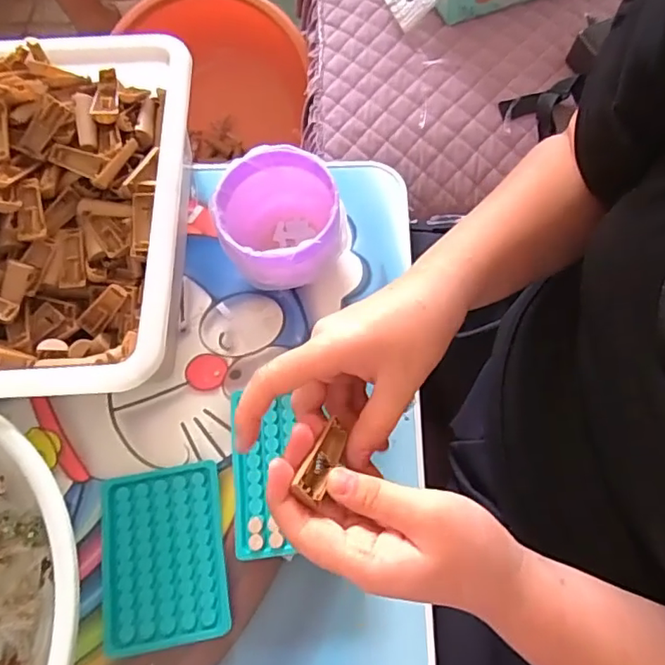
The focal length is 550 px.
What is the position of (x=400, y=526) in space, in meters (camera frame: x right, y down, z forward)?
(0.035, 0.096, 0.280)

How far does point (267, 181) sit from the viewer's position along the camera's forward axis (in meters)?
0.527

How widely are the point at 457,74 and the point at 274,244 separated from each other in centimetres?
35.2

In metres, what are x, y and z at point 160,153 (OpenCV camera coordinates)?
(-0.147, -0.155, 0.468)

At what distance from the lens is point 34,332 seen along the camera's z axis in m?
0.466

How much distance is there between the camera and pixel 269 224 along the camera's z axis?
0.549m

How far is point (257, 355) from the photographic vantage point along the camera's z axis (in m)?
0.523

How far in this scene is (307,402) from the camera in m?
0.331

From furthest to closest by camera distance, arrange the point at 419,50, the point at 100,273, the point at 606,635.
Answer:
1. the point at 419,50
2. the point at 100,273
3. the point at 606,635

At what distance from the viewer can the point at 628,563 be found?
33.8 centimetres

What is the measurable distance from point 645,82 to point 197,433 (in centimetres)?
42.5

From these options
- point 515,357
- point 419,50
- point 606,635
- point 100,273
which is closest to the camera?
point 606,635

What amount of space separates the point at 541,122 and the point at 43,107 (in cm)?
52.6

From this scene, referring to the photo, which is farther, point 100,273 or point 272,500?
point 100,273

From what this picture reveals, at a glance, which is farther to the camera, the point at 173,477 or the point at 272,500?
the point at 173,477

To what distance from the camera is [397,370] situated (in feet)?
1.002

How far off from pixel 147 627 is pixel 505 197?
1.382 ft

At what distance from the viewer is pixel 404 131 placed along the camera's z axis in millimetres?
668

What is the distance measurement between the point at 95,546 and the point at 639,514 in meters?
0.408

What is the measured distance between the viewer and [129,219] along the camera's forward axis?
1.531ft

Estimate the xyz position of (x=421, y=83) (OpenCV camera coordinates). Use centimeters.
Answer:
(11.6, -32.6, 68.4)

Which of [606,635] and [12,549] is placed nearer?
[606,635]

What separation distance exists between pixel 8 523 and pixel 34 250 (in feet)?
0.726
